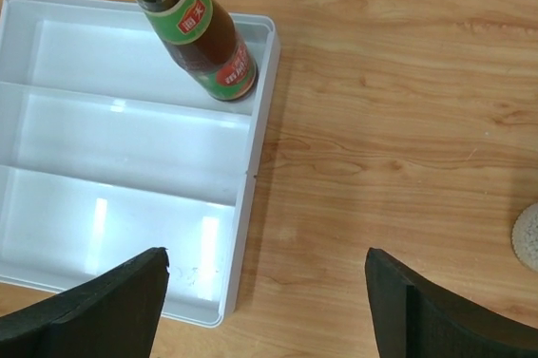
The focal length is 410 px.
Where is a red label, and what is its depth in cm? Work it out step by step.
Pixel: (191, 18)
Opposite edges: (181, 30), (204, 4)
Apparent size = √((204 − 181)² + (30 − 4)²) = 35 px
Actual size ≈ 2.2 cm
Depth = focal length × actual size ÷ apparent size = 410 × 2.2 ÷ 35 = 25.8 cm
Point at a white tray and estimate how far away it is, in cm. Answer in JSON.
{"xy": [115, 163], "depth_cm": 40.8}
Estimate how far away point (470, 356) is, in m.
0.067
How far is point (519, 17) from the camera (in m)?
0.358
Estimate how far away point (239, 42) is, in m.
0.312
